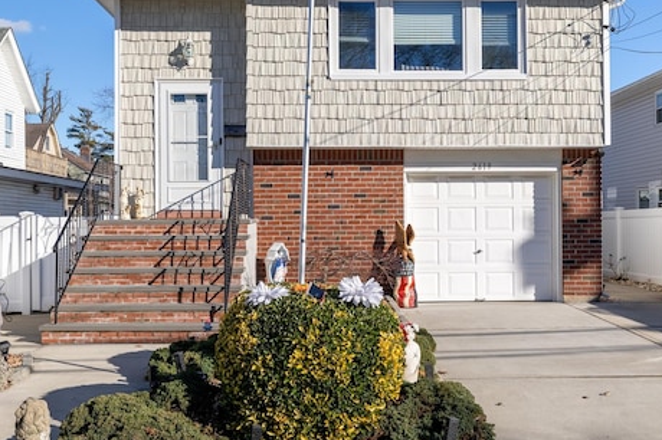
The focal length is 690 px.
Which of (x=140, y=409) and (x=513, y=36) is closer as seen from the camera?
(x=140, y=409)

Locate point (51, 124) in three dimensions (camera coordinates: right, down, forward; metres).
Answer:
(-16.16, -5.55, 40.41)

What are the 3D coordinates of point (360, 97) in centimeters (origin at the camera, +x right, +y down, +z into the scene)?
(48, -199, 1112)

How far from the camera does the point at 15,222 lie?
11.6 m

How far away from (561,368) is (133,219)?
655cm

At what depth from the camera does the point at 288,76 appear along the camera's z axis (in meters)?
11.1

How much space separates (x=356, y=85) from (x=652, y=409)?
6984 mm

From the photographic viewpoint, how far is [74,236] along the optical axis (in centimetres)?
1083

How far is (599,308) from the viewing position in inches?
428

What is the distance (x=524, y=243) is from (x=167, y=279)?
19.5 ft

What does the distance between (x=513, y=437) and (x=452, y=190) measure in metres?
6.91

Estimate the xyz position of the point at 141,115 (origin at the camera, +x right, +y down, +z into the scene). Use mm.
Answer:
(-3132, -1734, 11528)

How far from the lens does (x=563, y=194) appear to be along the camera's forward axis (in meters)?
11.3

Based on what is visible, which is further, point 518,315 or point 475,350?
point 518,315

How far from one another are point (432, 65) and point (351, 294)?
7235mm

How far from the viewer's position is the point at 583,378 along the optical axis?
261 inches

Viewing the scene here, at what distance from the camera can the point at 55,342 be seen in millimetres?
8378

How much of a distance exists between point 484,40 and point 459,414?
8004 mm

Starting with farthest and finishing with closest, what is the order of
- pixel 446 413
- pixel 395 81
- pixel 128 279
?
pixel 395 81
pixel 128 279
pixel 446 413

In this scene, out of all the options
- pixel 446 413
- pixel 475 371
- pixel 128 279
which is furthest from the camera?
pixel 128 279

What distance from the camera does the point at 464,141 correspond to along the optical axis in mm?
11178

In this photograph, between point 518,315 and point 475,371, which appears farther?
point 518,315

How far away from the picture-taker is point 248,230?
10165mm
